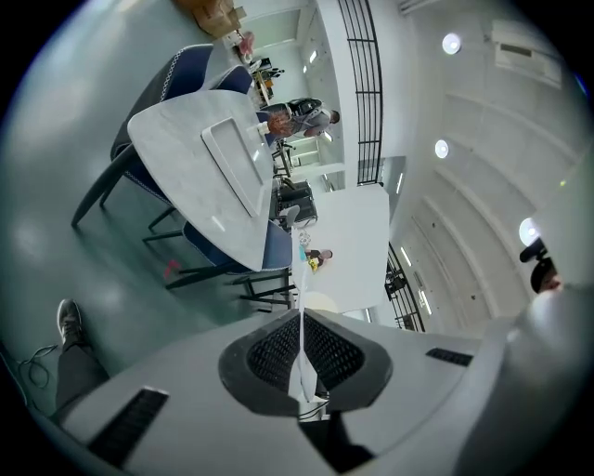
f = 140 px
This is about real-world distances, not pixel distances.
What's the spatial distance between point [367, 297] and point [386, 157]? 454.9 centimeters
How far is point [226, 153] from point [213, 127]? 11.1 centimeters
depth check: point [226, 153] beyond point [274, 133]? no
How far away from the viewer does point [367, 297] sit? 269.9 centimeters
